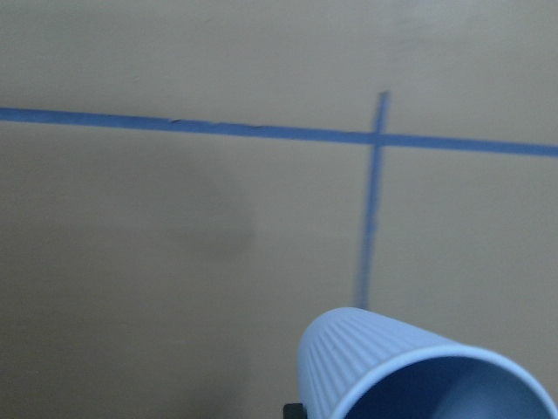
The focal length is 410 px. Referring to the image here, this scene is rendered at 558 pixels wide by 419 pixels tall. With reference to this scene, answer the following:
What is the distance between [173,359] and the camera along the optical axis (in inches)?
13.01

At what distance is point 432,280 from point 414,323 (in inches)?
1.58

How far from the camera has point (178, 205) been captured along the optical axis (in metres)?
0.322

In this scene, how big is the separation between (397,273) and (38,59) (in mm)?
329

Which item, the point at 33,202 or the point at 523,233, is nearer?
the point at 33,202

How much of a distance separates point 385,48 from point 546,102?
0.490ft

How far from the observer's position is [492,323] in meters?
0.357

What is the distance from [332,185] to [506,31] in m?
0.196

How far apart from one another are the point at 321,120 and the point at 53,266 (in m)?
0.241

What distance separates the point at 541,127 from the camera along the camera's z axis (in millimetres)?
349

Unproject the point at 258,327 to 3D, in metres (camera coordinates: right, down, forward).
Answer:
(-0.017, 0.096, 0.336)

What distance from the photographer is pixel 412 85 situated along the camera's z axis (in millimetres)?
335

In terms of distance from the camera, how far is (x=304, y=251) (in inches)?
13.21

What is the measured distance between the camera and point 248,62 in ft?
1.050

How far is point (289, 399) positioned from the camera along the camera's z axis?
0.343 m

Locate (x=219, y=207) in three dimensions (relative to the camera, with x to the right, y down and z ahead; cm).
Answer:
(-4.8, -0.4, 32.6)

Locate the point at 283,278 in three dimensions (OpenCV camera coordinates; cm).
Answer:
(0.4, 5.5, 33.5)

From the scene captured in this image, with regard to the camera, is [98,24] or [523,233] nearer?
[98,24]

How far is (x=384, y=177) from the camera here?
0.338 metres

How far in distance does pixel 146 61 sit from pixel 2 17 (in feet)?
0.357
